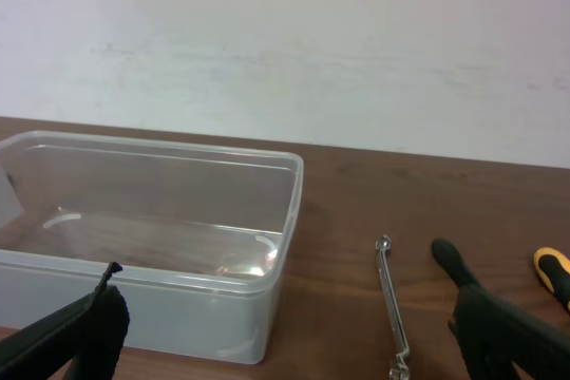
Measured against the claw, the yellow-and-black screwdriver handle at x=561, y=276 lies right.
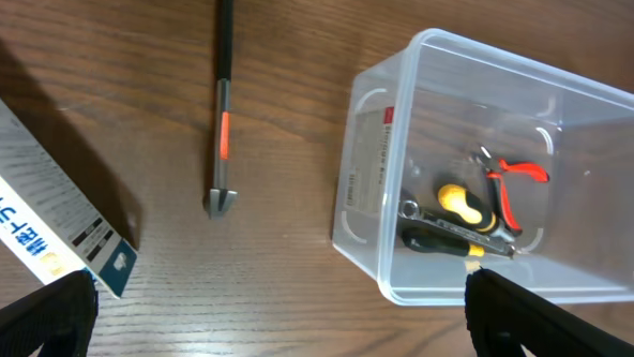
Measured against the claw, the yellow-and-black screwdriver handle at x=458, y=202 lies right.
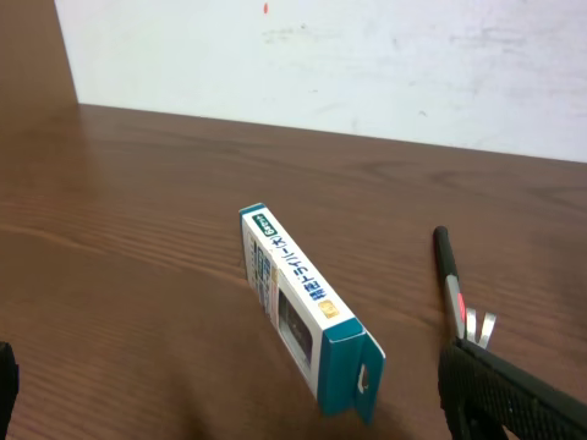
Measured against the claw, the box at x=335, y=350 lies right.
